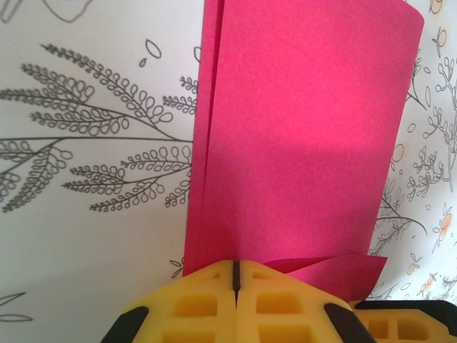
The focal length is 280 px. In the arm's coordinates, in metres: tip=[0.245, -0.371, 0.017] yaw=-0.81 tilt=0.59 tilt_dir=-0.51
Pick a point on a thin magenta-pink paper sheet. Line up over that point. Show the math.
Thin magenta-pink paper sheet: at (307, 143)
Spot straight below the gripper: (233, 270)
Gap right in the picture ≈ 0.031 m
Gap up in the picture ≈ 0.041 m
Picture right, in the arm's axes = (cos(yaw), sin(yaw)) = (cos(-0.81), sin(-0.81)) = (0.689, -0.724)
Picture up, in the arm's axes = (-sin(yaw), cos(yaw)) = (0.724, 0.689)
Move = gap right * picture right + gap up * picture up = 0.031 * (0.689, -0.724) + 0.041 * (0.724, 0.689) = (0.051, 0.006) m
New position = tip + move = (0.245, -0.371) + (0.051, 0.006) = (0.296, -0.365) m
Length of the move = sqrt(0.051^2 + 0.006^2) = 0.051 m
Lined up to begin with (within 0.02 m)? 0.051 >= 0.02, so no
